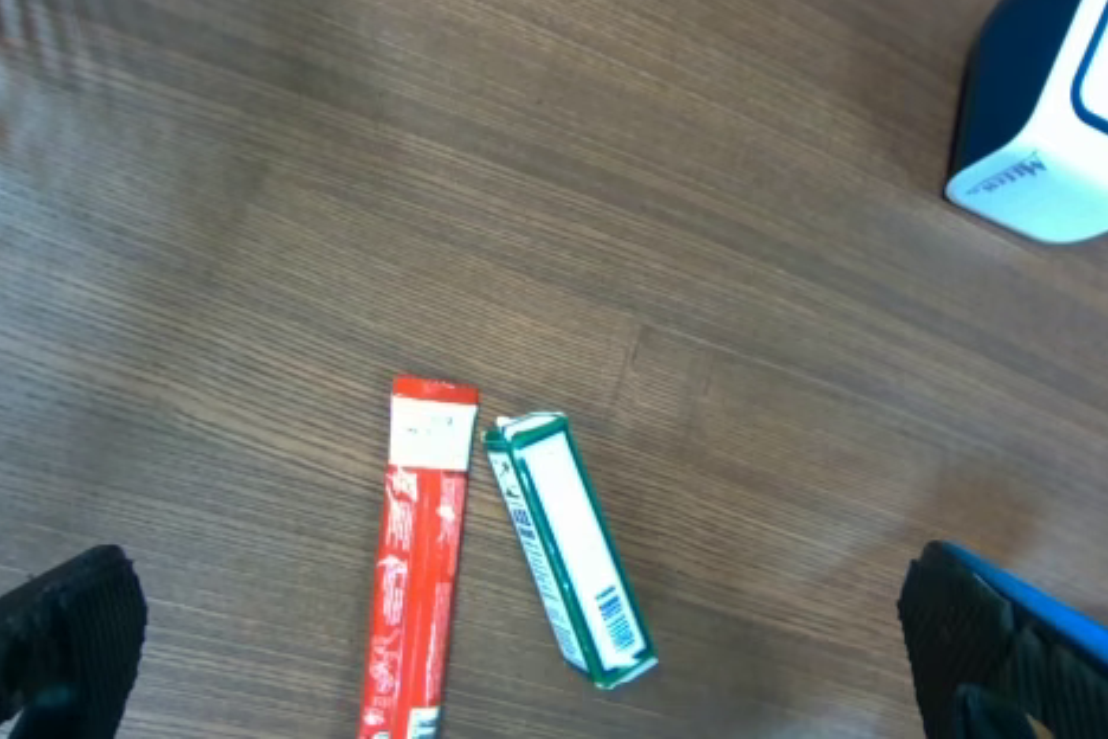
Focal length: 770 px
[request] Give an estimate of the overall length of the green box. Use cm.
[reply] 9.9
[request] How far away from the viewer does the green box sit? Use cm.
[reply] 27.0
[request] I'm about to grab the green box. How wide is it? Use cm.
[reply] 3.1
